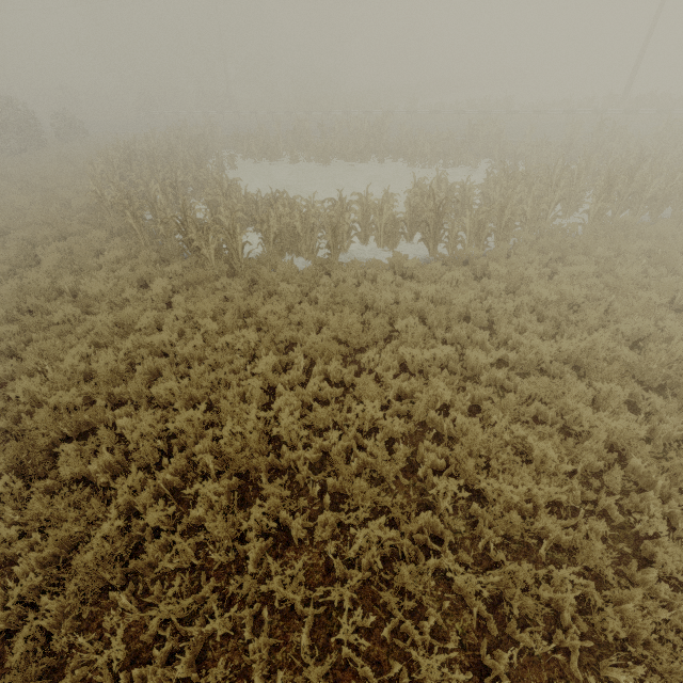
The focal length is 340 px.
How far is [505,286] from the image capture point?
29.7ft

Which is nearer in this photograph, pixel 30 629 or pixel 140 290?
pixel 30 629

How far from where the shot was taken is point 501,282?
8.71 m

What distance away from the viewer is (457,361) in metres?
7.01

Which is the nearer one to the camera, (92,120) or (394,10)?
(92,120)

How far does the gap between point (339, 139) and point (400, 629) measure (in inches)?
911

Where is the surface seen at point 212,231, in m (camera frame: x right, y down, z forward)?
(-3.70, -3.18, 9.84)

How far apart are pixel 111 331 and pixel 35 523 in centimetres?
426

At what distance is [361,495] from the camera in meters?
4.77

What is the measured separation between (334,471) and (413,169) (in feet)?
62.6

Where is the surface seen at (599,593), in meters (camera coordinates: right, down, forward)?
(2.91, 2.85, 3.86)

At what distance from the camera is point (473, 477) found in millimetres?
4891

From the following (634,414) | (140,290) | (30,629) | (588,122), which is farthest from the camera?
(588,122)

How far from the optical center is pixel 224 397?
21.3 ft

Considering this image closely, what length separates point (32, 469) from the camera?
5.33 m

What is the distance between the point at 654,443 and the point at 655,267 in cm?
633

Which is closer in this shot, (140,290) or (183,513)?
(183,513)

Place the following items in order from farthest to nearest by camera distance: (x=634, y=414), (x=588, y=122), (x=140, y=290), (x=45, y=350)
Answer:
(x=588, y=122)
(x=140, y=290)
(x=45, y=350)
(x=634, y=414)

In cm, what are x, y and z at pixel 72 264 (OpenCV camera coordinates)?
(-846, -243, 1073)

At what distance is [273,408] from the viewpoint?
6.02 metres
